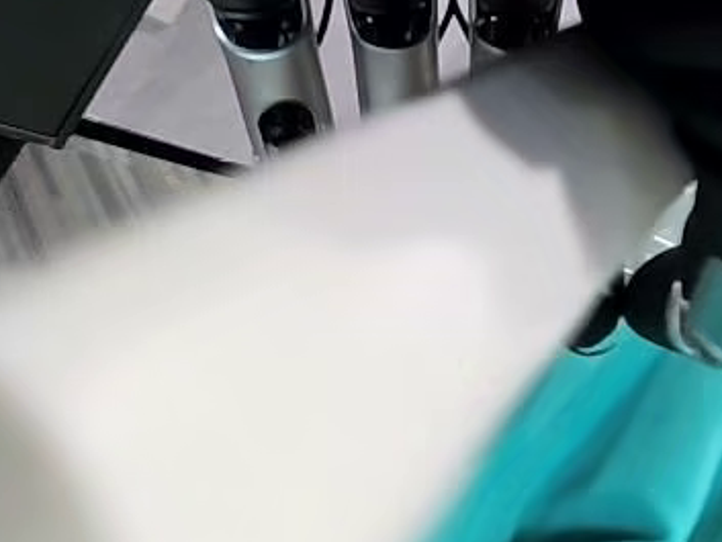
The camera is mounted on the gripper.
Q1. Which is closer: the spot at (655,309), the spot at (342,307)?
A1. the spot at (342,307)

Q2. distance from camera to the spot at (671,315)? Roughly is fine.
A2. around 9 cm

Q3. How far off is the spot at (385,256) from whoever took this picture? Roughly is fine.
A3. around 7 cm

